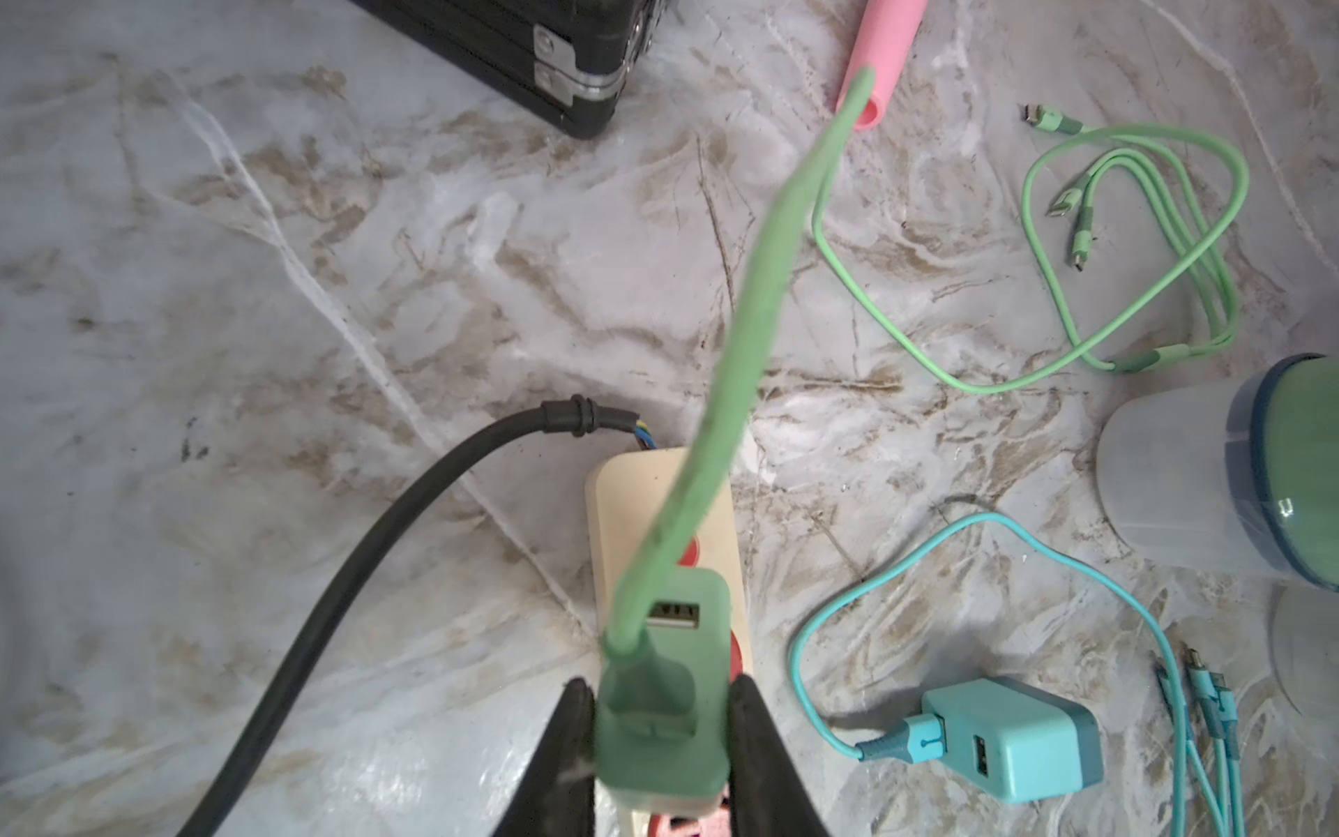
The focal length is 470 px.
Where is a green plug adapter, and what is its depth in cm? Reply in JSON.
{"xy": [662, 757], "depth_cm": 7.2}
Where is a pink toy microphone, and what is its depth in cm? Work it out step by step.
Pixel: (886, 47)
Edge pixels: (852, 52), (902, 68)
Size in pixels = √((902 − 852)² + (68 − 52)²) = 52 px
Real size ≈ 2.3 cm
Distance = focal length × real size ÷ size in pixels = 470 × 2.3 ÷ 52 = 20.8 cm
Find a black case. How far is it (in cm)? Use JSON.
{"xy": [555, 54], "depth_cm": 15.4}
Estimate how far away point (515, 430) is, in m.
0.158
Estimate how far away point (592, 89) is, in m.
0.163
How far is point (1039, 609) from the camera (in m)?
0.225
